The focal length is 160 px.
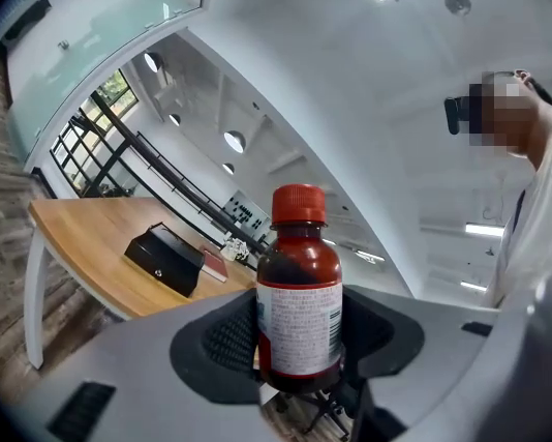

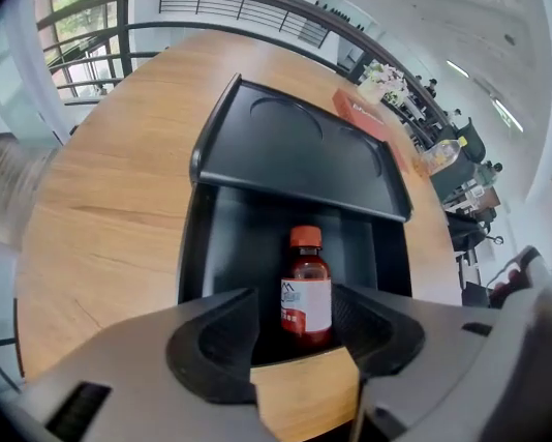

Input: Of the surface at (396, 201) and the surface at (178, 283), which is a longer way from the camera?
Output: The more distant is the surface at (396, 201).
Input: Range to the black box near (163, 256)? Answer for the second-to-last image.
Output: 0.46 m.
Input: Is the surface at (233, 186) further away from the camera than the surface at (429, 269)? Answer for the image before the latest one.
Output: yes
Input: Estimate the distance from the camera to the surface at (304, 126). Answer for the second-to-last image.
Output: Roughly 1.54 m.
